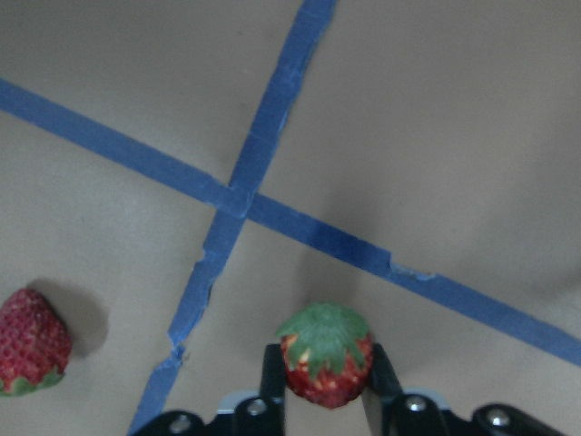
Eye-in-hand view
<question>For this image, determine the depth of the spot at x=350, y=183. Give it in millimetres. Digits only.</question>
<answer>131</answer>
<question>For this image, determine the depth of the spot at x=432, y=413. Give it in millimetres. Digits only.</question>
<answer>109</answer>
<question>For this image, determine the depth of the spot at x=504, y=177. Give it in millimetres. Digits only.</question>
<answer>126</answer>
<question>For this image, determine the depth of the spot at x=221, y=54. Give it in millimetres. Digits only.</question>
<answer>122</answer>
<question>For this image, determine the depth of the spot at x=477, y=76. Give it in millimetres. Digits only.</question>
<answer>118</answer>
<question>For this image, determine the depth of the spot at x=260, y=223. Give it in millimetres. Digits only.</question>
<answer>139</answer>
